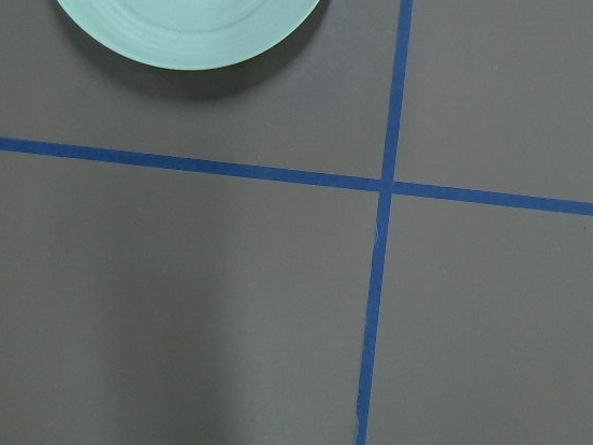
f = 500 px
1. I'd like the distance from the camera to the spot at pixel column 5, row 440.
0.386 m.
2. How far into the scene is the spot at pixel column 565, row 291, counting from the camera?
0.411 m.
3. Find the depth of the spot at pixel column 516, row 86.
0.407 m.
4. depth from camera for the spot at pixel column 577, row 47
0.409 m.
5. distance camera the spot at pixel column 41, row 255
0.386 m.
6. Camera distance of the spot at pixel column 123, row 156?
0.388 m.
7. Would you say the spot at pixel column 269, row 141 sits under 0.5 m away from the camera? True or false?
True.
